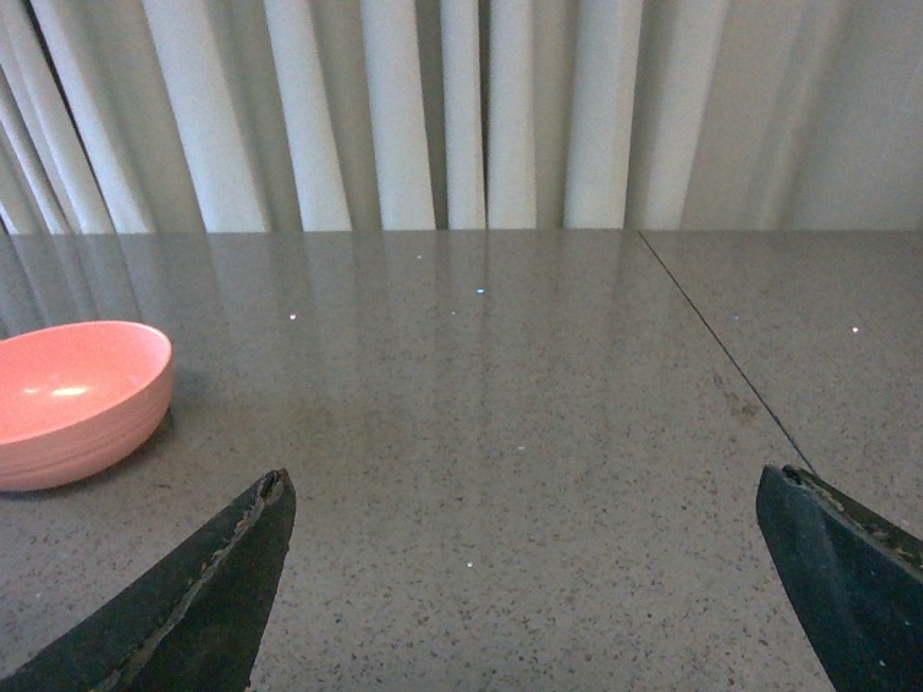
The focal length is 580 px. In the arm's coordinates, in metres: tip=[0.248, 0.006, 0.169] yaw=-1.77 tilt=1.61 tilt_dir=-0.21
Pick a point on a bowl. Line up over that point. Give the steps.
Bowl: at (84, 385)
Spot straight below the gripper: below the image
Error right in the image ≈ -0.270 m
Error up in the image ≈ 0.256 m
Image right, in the arm's axes = (cos(yaw), sin(yaw)) = (cos(-1.77), sin(-1.77)) = (-0.198, -0.980)
Image up, in the arm's axes = (-sin(yaw), cos(yaw)) = (0.980, -0.198)
Move = error right * image right + error up * image up = -0.270 * (-0.198, -0.980) + 0.256 * (0.980, -0.198) = (0.304, 0.214) m
Target = tip + move = (0.248, 0.006) + (0.304, 0.214) = (0.552, 0.220) m
Distance to move = sqrt(0.304^2 + 0.214^2) = 0.372 m
Already lined up (within 0.02 m)? 0.372 >= 0.02, so no
